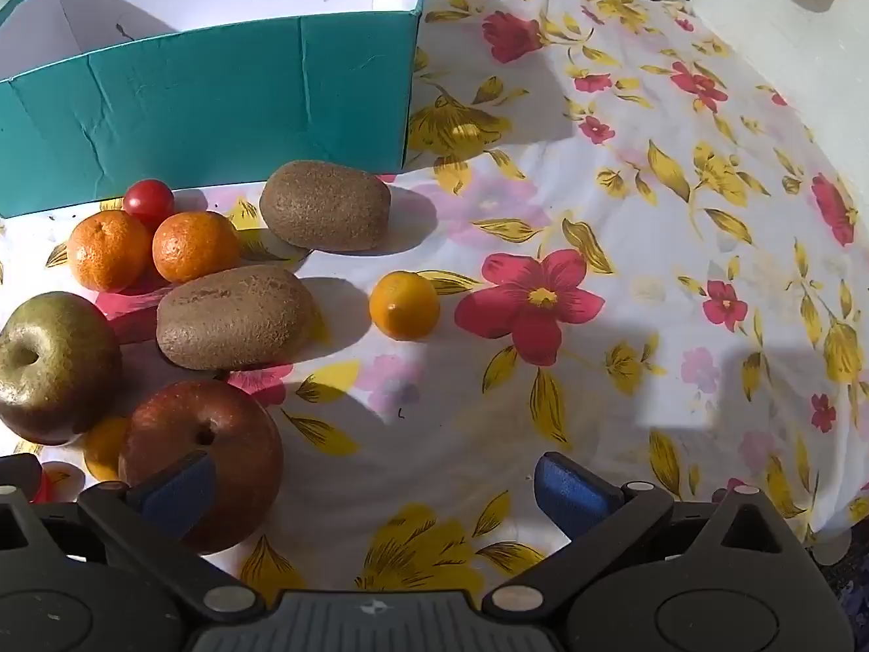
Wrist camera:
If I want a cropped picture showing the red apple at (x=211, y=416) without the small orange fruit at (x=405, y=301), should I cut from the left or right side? right
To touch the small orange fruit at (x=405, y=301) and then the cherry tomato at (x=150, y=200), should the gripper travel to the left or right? left
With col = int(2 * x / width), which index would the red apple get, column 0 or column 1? column 0
